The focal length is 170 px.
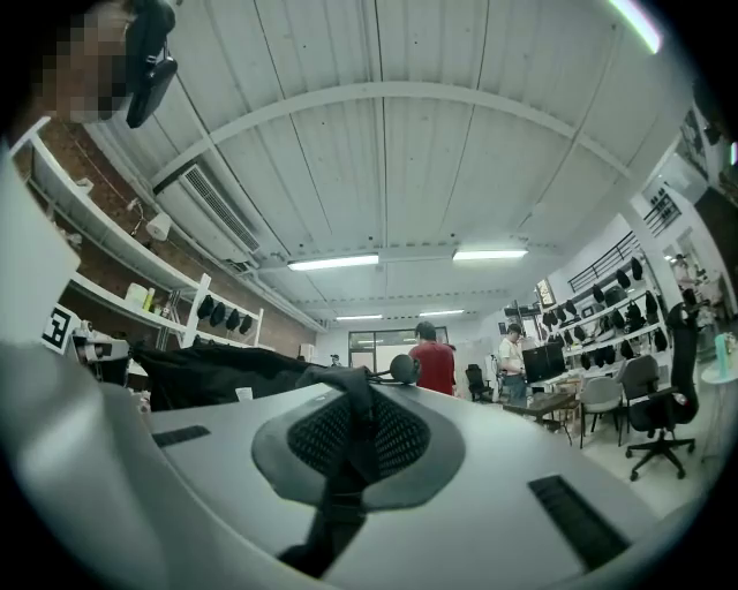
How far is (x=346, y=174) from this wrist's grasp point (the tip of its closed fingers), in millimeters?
1939

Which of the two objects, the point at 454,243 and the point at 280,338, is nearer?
the point at 454,243

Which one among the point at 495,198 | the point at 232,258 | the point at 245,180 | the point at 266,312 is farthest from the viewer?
the point at 266,312

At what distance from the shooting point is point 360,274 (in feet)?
11.339

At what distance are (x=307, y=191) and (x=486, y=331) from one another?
688.2 cm

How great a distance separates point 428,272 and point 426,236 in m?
1.091

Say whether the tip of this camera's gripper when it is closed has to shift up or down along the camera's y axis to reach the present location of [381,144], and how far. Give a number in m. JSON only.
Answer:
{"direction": "up", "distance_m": 1.383}

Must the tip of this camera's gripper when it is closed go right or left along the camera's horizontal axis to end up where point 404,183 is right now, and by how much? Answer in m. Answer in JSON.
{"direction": "right", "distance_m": 0.428}

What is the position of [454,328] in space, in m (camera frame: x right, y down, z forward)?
(3.297, 1.346, 5.931)

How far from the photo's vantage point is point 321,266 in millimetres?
2351

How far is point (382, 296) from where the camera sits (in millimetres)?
4462

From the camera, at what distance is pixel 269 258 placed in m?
2.834

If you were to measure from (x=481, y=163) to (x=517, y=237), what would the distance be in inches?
66.89

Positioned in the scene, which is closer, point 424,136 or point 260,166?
point 424,136

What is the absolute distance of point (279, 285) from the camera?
149.56 inches

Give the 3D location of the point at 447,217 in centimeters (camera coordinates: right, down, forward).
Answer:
(109.1, -98.7, 207.0)

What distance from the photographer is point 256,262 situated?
2806 mm

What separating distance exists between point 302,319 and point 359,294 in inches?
74.24

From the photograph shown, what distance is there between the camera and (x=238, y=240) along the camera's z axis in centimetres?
189.1

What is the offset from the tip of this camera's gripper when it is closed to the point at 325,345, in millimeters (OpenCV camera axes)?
(-1367, 1810, 5840)

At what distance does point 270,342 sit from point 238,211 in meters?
2.840

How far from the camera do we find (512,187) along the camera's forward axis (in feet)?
5.018

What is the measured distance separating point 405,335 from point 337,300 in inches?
110.17

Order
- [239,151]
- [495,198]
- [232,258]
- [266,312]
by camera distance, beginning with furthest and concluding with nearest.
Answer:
[266,312] → [232,258] → [495,198] → [239,151]

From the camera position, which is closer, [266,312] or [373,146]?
[373,146]

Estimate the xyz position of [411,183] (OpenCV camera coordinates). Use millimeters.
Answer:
(496, -1167, 1673)

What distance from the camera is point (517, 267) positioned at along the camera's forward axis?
311.5 cm
